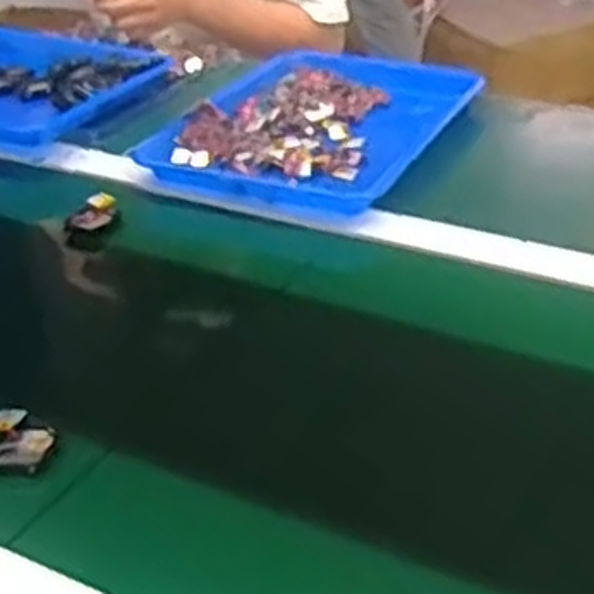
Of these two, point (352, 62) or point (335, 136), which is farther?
point (352, 62)

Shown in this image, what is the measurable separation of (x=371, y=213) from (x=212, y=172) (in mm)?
151

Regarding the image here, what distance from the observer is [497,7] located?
8.251 ft

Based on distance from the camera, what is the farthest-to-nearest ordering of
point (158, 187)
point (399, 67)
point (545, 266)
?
point (399, 67), point (158, 187), point (545, 266)

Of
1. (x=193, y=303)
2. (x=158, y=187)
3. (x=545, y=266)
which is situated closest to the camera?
(x=545, y=266)

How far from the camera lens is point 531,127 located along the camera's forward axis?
3.419ft

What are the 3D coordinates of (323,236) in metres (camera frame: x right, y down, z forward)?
(0.022, -0.051, 0.918)

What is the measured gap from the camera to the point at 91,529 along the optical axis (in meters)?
0.660

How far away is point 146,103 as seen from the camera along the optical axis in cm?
113.8

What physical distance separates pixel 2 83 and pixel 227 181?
351 millimetres

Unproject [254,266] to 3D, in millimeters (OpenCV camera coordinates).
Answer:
(-34, -26, 921)

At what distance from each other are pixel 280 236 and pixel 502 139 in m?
0.242

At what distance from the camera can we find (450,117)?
1035 millimetres

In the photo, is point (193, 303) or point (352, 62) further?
point (193, 303)

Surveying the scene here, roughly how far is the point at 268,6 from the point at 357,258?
53.8 cm

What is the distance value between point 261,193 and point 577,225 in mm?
269

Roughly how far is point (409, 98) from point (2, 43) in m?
0.512

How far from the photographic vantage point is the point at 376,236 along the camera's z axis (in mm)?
900

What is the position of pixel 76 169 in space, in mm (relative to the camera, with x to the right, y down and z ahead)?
(-208, -122, 1057)

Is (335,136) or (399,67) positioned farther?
(399,67)

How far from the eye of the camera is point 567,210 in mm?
964

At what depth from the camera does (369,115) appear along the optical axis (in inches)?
42.21

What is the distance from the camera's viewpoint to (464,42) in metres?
2.561
